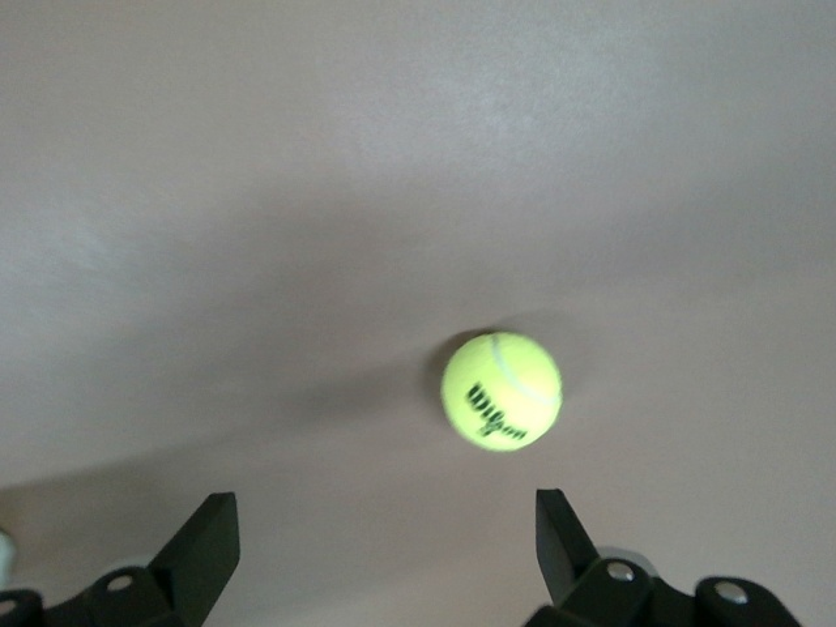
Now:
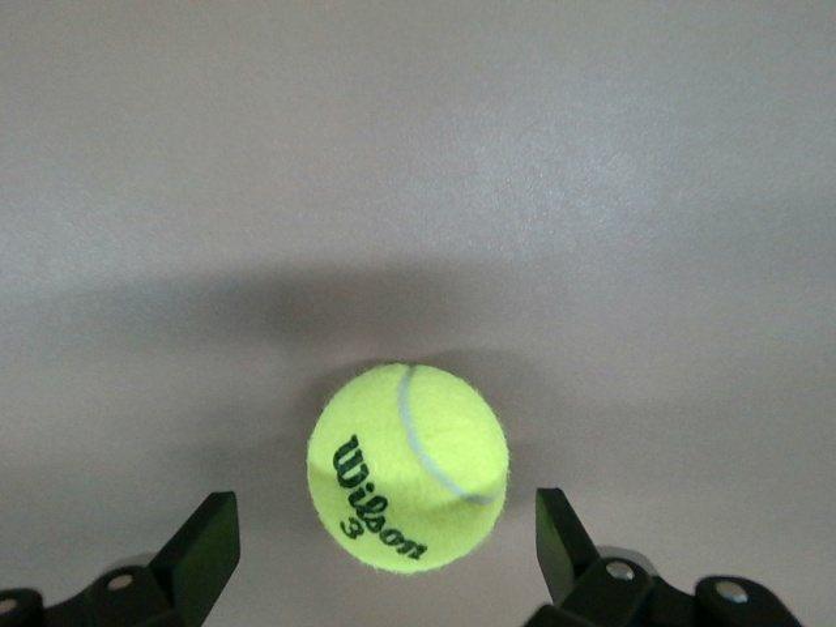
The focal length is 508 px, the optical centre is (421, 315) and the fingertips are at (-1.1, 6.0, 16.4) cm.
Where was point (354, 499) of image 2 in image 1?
[483, 416]
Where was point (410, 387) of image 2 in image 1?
[499, 349]
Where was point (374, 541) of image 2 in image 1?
[497, 435]
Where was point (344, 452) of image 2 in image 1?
[473, 392]
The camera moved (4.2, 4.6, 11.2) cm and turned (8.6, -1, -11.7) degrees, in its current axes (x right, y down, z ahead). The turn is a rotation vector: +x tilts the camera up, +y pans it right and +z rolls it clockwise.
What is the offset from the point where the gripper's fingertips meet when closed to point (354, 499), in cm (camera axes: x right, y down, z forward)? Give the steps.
Same point in image 1: (483, 416)
Lens distortion: small
Corrected for the turn = (483, 416) rotated by (-8.6, 1, 11.7) degrees = (464, 510)
Shift in x = 464 − 354 = 110 px
Pixels from centre = 464 − 421 = 43 px
Depth = (focal length × move right − pixels from centre × move ahead) / shift = (508 × 4.2 − 43 × 11.2) / 110 = (2133.6 − 481.6) / 110 = 1652 / 110 = 15.0 cm
Right of the camera = (x − centre x) × depth / focal length = (354 − 421) × 15.0 / 508 = -2.0 cm
Down from the camera = (y − centre y) × depth / focal length = (499 − 315) × 15.0 / 508 = 5.4 cm
Offset = (right, down, depth) − fingertips = (-2.0, 5.4, 15.0) − (-1.1, 6.0, 16.4) = (-0.9, -0.6, -1.4) cm
Would the fingertips close on that exact spot? yes
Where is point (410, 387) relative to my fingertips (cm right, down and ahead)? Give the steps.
Same point in image 1: (499, 349)
Lens distortion: small
Corrected for the turn = (499, 349) rotated by (-8.6, 1, 11.7) degrees = (493, 443)
Shift in x = 493 − 410 = 83 px
Pixels from centre = 493 − 421 = 72 px
Depth = (focal length × move right − pixels from centre × move ahead) / shift = (508 × 4.2 − 72 × 11.2) / 83 = (2133.6 − 806.4) / 83 = 1327.2 / 83 = 16.0 cm
Right of the camera = (x − centre x) × depth / focal length = (410 − 421) × 16.0 / 508 = -0.3 cm
Down from the camera = (y − centre y) × depth / focal length = (387 − 315) × 16.0 / 508 = 2.3 cm
Offset = (right, down, depth) − fingertips = (-0.3, 2.3, 16.0) − (-1.1, 6.0, 16.4) = (0.8, -3.7, -0.4) cm
Would the fingertips close on that exact spot? no
